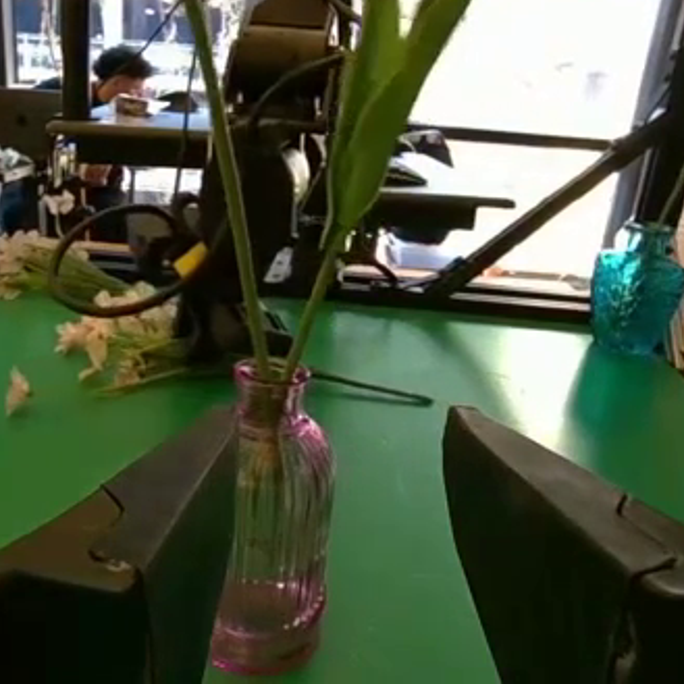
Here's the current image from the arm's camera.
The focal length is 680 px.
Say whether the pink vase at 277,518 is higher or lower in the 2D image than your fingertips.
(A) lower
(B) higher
(A) lower
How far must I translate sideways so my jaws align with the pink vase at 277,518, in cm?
1.3 centimeters left.
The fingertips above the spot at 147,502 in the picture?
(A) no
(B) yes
(B) yes
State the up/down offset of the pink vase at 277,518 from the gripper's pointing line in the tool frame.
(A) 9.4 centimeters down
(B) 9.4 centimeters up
(A) 9.4 centimeters down
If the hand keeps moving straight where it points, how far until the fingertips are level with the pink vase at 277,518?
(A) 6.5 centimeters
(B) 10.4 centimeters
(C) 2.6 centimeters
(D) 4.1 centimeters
(B) 10.4 centimeters
